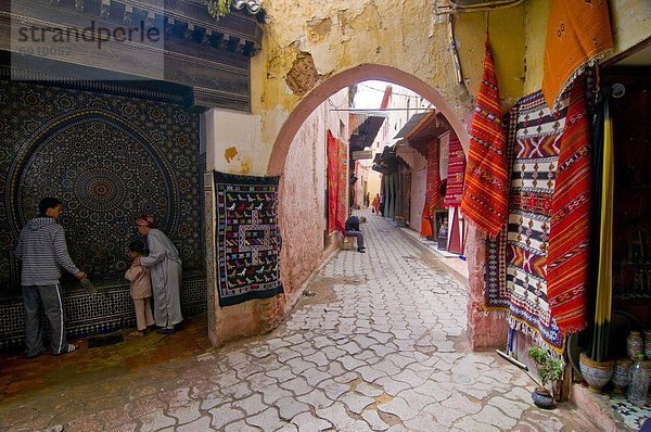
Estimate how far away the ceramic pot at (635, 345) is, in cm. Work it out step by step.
Edges: (634, 330), (634, 359)
Physical size ≈ 19.9 cm
Size in pixels = 359 - 330 = 29 px
Focal length ≈ 330 px
Distance from the camera = focal length × physical size / size in pixels = 330 × 19.9 / 29 = 226.4 cm
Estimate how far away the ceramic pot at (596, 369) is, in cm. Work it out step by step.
Edges: (580, 353), (601, 391)
Physical size ≈ 30.2 cm
Size in pixels = √((601 - 580)² + (391 - 353)²) = 43 px
Distance from the camera = focal length × physical size / size in pixels = 330 × 30.2 / 43 = 231.8 cm
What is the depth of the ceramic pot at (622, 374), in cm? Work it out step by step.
Edges: (623, 358), (617, 394)
Physical size ≈ 24.9 cm
Size in pixels = √((623 - 617)² + (394 - 358)²) = 36 px
Distance from the camera = focal length × physical size / size in pixels = 330 × 24.9 / 36 = 228.2 cm
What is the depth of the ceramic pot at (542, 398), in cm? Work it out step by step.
Edges: (531, 398), (554, 398)
Physical size ≈ 16.7 cm
Size in pixels = 554 - 531 = 23 px
Distance from the camera = focal length × physical size / size in pixels = 330 × 16.7 / 23 = 239.6 cm
